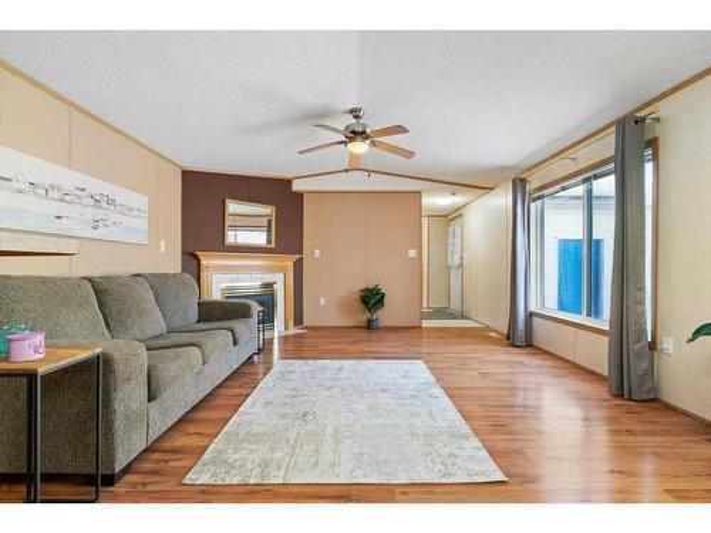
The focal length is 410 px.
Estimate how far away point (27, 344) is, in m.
1.438
